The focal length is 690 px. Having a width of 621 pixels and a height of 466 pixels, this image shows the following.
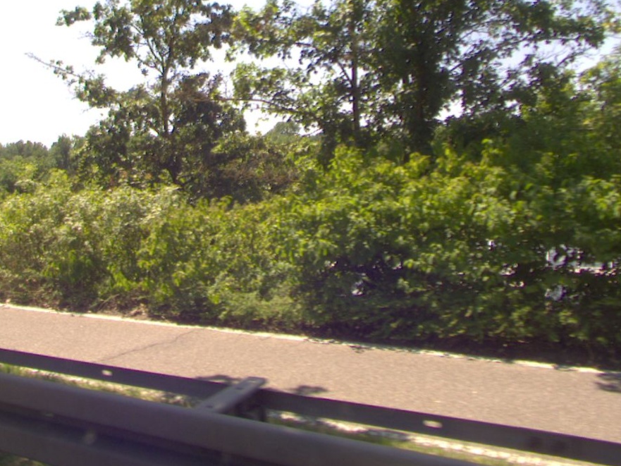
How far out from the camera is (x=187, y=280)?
7.04 meters

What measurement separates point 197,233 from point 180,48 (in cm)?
852

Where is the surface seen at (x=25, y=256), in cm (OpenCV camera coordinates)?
(-364, 30, 841)

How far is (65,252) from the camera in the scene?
7693mm

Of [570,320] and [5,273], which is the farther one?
[5,273]

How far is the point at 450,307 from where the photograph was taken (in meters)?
5.97

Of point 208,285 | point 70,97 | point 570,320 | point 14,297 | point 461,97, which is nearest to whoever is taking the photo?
point 570,320

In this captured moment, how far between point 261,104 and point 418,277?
3661mm

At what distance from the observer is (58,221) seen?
7.98 m

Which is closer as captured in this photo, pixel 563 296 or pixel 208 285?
pixel 563 296

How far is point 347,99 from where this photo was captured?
336 inches

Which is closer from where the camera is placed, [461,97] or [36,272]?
[36,272]

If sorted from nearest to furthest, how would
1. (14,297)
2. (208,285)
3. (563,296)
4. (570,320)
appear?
(570,320)
(563,296)
(208,285)
(14,297)

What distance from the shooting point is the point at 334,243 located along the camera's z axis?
6.25 meters

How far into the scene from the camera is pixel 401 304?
6009 mm

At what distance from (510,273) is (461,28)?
3287mm

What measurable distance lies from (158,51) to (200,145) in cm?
378

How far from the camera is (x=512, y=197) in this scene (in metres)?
6.16

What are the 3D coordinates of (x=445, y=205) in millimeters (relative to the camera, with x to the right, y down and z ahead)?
(1098, -231, 6055)

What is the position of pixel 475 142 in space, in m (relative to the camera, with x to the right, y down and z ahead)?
(1.85, -1.02, 8.35)

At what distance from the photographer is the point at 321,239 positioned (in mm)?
6368

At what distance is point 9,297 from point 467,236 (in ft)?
17.2

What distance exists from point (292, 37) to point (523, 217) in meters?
3.52
